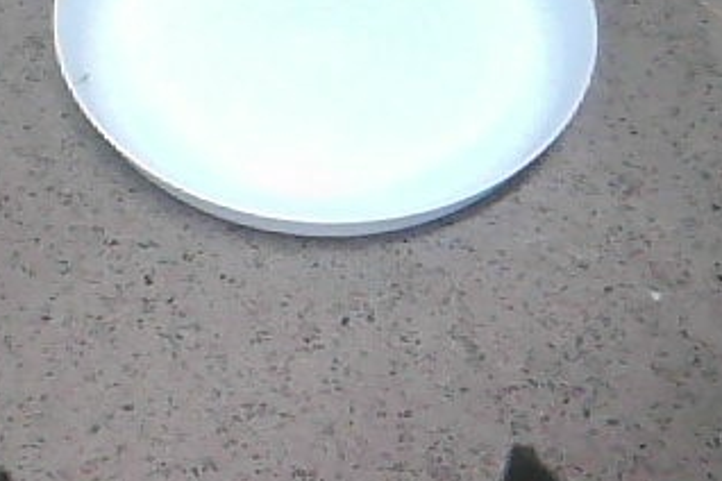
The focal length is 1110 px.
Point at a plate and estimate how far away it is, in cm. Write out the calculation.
Pixel: (328, 35)
Endpoints: (55, 36), (595, 36)
Size in the image = 595 − 55 = 540 px
Physical size ≈ 18.1 cm
Depth = focal length × physical size / size in the image = 1110 × 18.1 / 540 = 37.2 cm
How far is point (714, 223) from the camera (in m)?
0.357
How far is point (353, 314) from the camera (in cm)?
33.7
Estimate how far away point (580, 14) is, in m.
0.383
